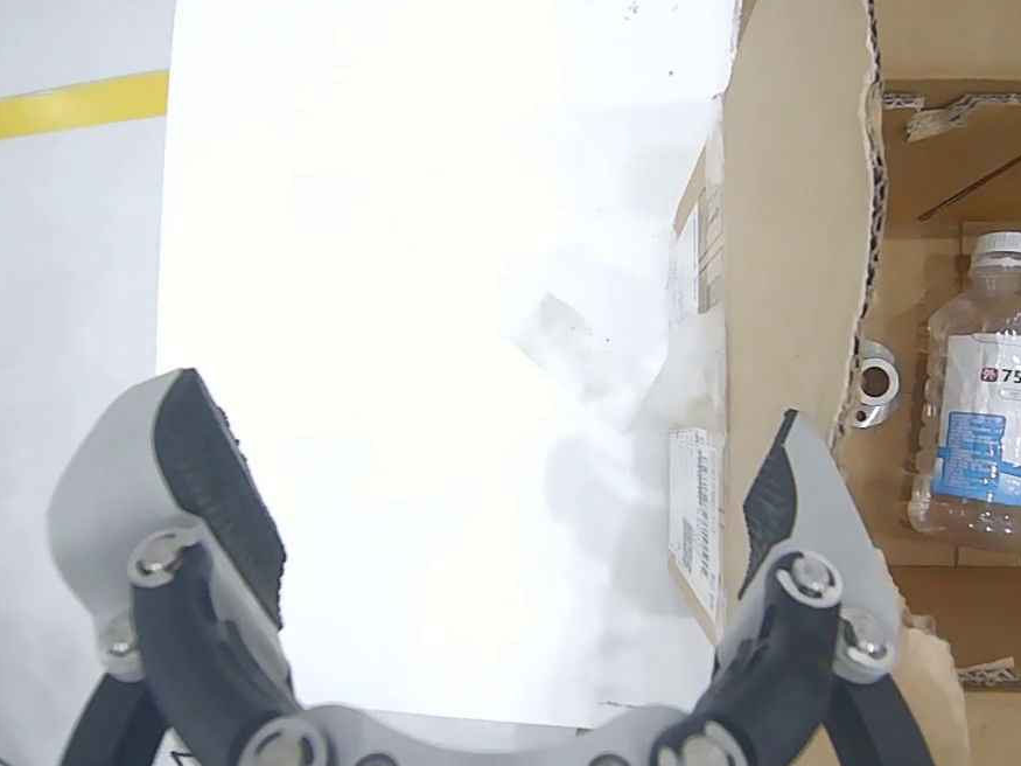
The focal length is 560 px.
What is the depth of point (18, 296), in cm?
113.7
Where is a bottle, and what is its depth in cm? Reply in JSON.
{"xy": [983, 471], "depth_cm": 29.2}
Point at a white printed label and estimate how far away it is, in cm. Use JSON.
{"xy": [999, 419], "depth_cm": 29.0}
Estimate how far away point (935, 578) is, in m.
0.32
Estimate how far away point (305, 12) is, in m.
0.42
